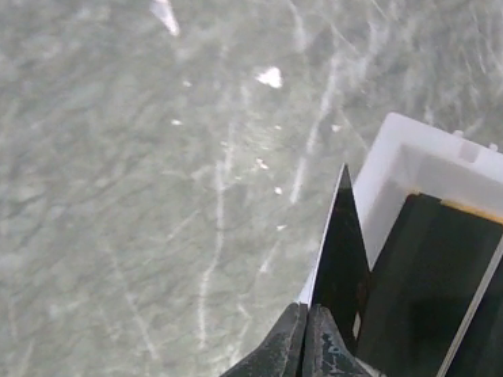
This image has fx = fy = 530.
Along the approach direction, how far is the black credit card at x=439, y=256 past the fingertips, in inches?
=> The black credit card at x=439, y=256 is 3.0 in ahead.
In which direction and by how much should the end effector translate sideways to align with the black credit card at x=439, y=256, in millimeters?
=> 48 mm to the right, more or less.
